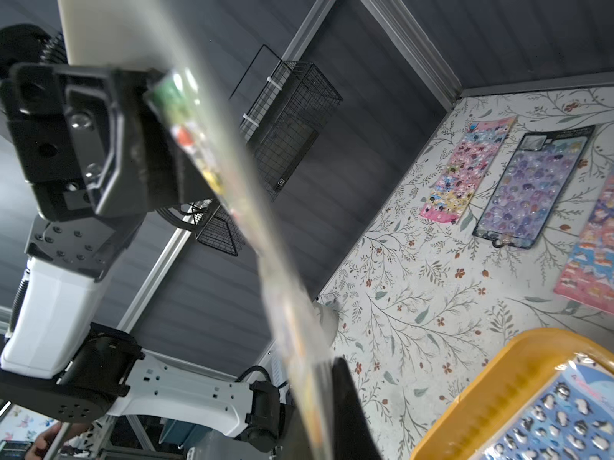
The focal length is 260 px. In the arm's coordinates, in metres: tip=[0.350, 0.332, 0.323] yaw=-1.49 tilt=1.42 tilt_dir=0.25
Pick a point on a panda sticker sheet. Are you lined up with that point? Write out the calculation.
Panda sticker sheet: pixel (590, 419)
Going straight down, the gripper lands at: (333, 372)
Gap right in the picture: about 0.030 m
Gap up in the picture: about 0.038 m (measured in the arm's xy plane; from this camera angle, the point appears below the landing spot)
Picture right, in the arm's axes = (cos(yaw), sin(yaw)) = (cos(-1.49), sin(-1.49)) = (0.081, -0.997)
Picture up, in the arm's axes = (-sin(yaw), cos(yaw)) = (0.997, 0.081)
Move = gap right * picture right + gap up * picture up = 0.030 * (0.081, -0.997) + 0.038 * (0.997, 0.081) = (0.040, -0.027) m
New position = tip + move = (0.350, 0.332) + (0.040, -0.027) = (0.390, 0.305) m
Length of the move = sqrt(0.040^2 + (-0.027)^2) = 0.048 m
Lined up (within 0.02 m)? 0.048 >= 0.02, so no
